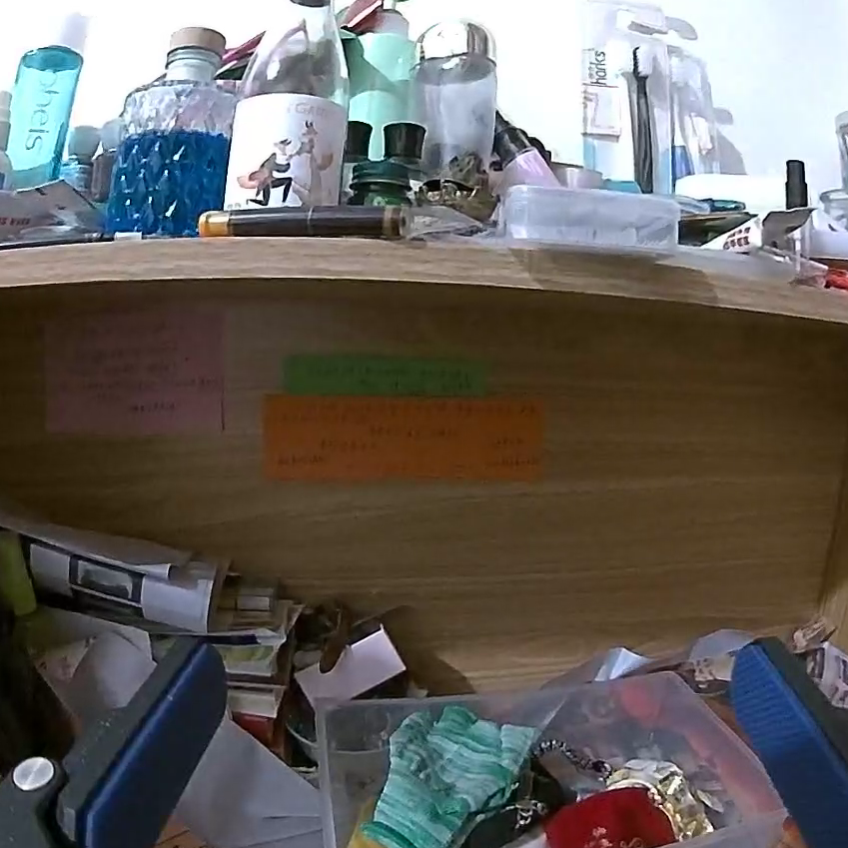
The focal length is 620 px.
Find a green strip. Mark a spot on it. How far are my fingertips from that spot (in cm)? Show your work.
Where the fingertips would meet: at (478, 629), depth: about 13.1 cm
Green strip: at (343, 372), depth: about 42.1 cm
Ahead = object depth - fingertip depth = 42.1 - 13.1 = 29.0 cm
Right of the fingertips: about -9.6 cm
Down from the fingertips: about -10.3 cm
Total distance = sqrt(ahead^2 + right^2 + down^2) = sqrt(29.0^2 + (-9.6)^2 + (-10.3)^2) = 32.2 cm
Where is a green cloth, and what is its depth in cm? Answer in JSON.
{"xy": [454, 764], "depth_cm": 29.6}
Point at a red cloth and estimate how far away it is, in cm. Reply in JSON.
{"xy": [620, 822], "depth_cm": 29.6}
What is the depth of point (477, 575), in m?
0.48
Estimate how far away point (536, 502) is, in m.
0.47
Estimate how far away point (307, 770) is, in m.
0.37
